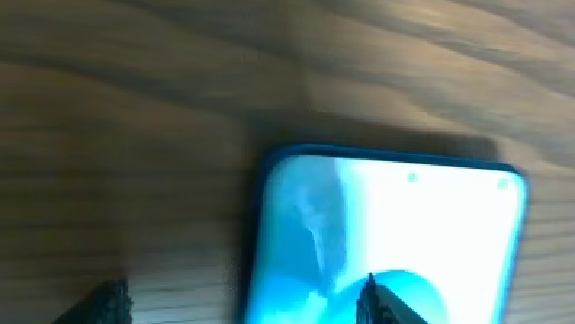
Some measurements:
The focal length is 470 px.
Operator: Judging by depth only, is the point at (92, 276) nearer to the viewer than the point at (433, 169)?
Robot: yes
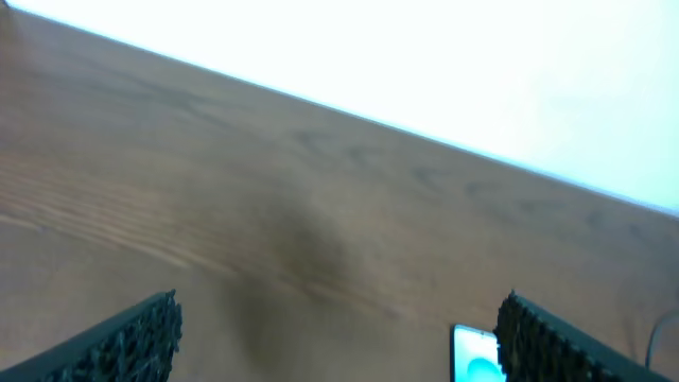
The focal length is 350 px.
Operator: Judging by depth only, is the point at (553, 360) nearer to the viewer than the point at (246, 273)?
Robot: yes
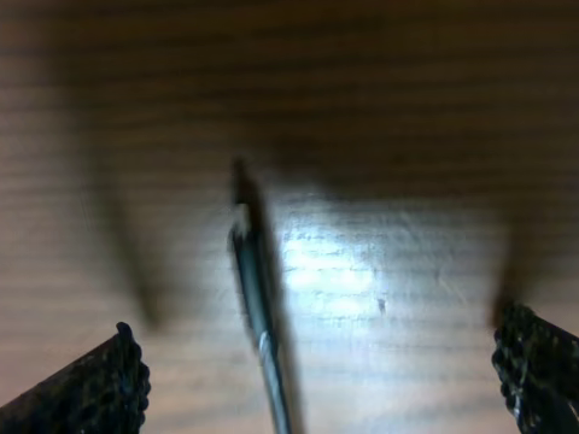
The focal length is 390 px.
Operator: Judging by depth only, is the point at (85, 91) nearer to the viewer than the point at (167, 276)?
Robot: yes
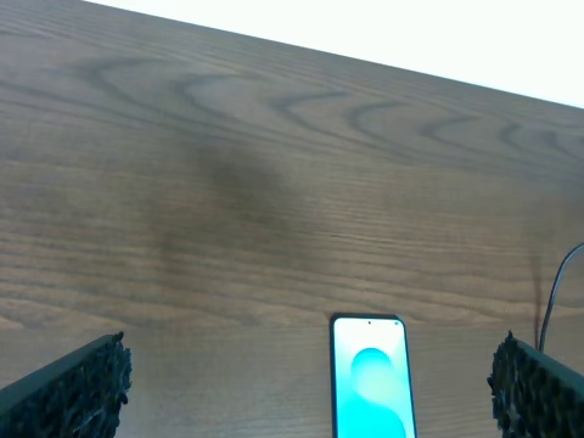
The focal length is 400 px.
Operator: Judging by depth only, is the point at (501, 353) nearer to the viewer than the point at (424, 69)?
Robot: yes
